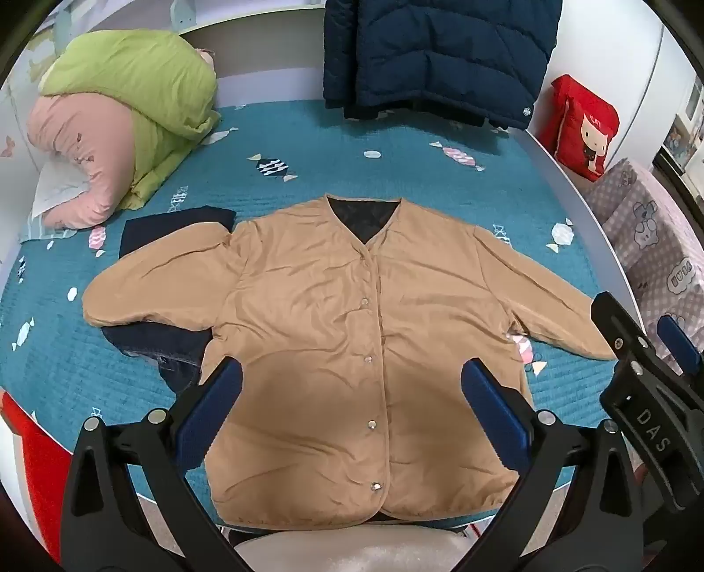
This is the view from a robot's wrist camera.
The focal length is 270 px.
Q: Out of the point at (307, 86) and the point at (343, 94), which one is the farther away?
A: As for the point at (307, 86) and the point at (343, 94), the farther away is the point at (307, 86).
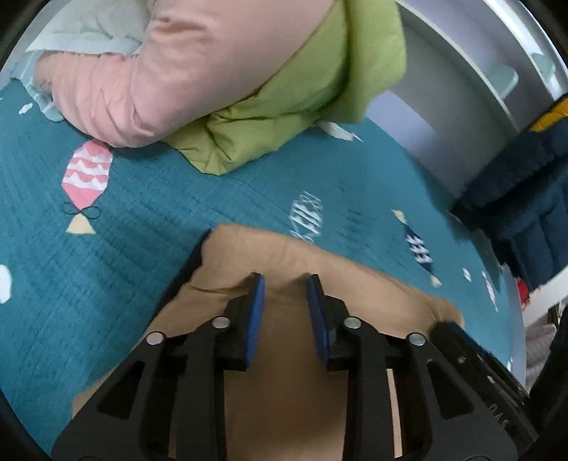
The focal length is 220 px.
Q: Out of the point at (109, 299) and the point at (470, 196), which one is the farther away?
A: As for the point at (109, 299) and the point at (470, 196), the farther away is the point at (470, 196).
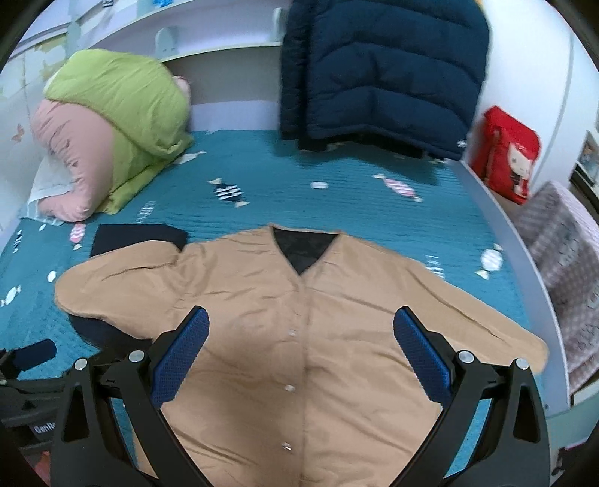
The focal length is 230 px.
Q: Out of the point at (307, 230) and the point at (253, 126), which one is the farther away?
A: As for the point at (307, 230) and the point at (253, 126), the farther away is the point at (253, 126).
